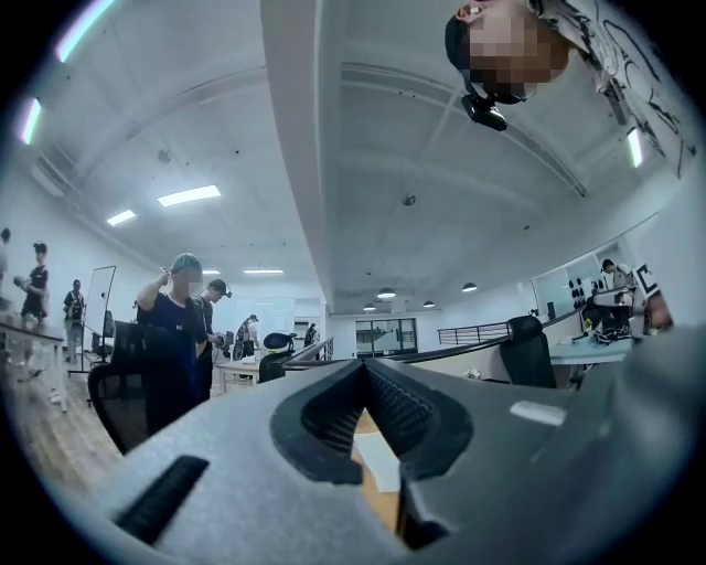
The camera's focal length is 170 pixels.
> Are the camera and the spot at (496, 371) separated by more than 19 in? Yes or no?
yes
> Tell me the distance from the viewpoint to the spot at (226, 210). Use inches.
about 115 in
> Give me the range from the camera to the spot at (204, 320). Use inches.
about 51 in
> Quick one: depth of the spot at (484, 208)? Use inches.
about 122 in
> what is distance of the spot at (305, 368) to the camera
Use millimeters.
about 767 mm
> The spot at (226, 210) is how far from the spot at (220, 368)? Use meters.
about 3.19 m
